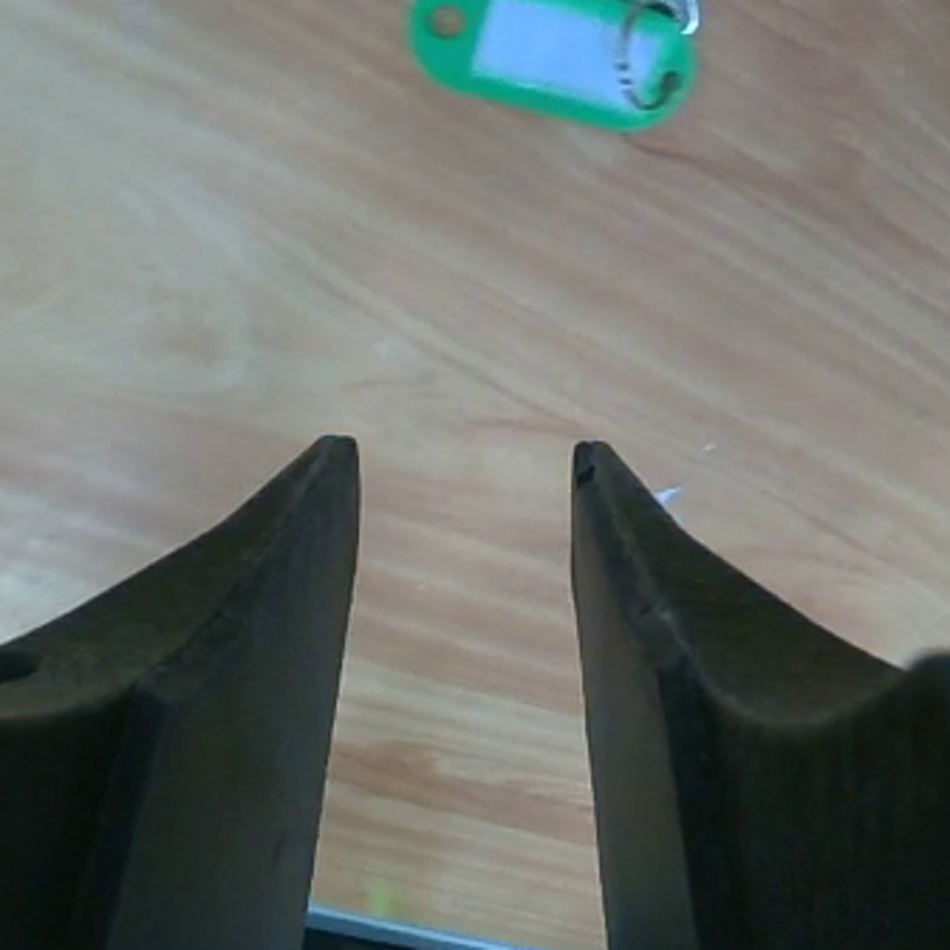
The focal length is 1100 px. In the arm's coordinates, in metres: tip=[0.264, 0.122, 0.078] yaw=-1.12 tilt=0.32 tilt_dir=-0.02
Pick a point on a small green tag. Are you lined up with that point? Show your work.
Small green tag: pixel (507, 35)
Going straight down, the gripper lands at: (421, 238)
Offset right in the picture ≈ 0.016 m
Offset up in the picture ≈ 0.039 m
Picture right, in the arm's axes = (cos(yaw), sin(yaw)) = (cos(-1.12), sin(-1.12)) = (0.436, -0.900)
Picture up, in the arm's axes = (-sin(yaw), cos(yaw)) = (0.900, 0.436)
Move = offset right × picture right + offset up × picture up = 0.016 × (0.436, -0.900) + 0.039 × (0.900, 0.436) = (0.042, 0.003) m
Target = tip + move = (0.264, 0.122) + (0.042, 0.003) = (0.306, 0.125) m
Length of the move = √(0.042² + 0.003²) = 0.042 m
Lined up (within 0.02 m)? 0.042 ≥ 0.02, so no
